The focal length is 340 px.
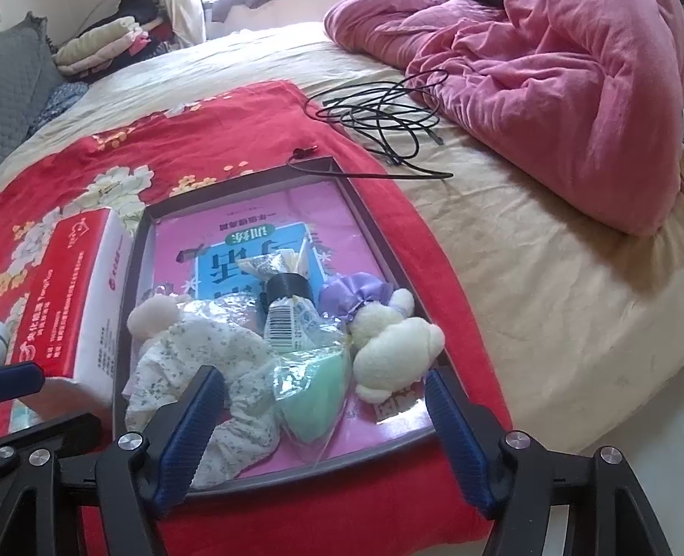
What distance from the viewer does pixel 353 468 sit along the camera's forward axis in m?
0.190

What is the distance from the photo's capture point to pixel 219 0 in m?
1.938

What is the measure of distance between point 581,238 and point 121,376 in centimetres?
46.4

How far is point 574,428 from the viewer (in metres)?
0.218

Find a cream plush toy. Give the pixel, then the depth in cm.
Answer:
(393, 345), 20.2 cm

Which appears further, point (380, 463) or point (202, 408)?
point (380, 463)

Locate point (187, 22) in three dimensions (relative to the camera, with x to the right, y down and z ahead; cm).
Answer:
(-104.6, -178.0, 172.1)

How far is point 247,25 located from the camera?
7.110ft

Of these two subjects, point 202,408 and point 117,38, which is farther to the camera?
point 117,38

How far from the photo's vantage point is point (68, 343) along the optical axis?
17.0 cm

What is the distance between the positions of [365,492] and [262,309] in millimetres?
144

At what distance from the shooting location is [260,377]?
19.9 centimetres

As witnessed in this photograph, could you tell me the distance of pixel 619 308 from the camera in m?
0.258

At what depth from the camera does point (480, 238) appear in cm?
32.3

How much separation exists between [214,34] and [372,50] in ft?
6.930

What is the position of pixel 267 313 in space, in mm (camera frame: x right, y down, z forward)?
(-53, 26, 243)

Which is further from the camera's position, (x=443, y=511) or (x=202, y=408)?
(x=443, y=511)

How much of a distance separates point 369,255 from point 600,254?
0.264 meters
